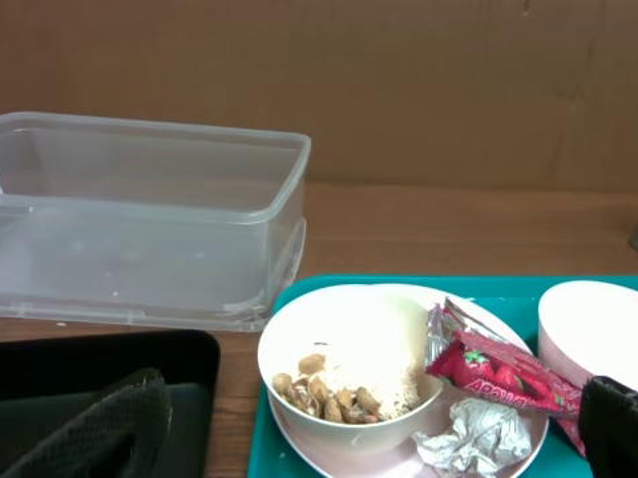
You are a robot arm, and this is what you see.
Do we move right or left to line up with the scraps near x=335, y=395? left
Do we move right or left to line up with the flat black tray near x=29, y=372? left
Vertically, in the tool's frame, how far is it from the tool tip's line to the scraps near x=335, y=395? 12.3 cm down
Distance from the jaw tips to the scraps near x=335, y=395 along the approach axis? about 11.9 cm
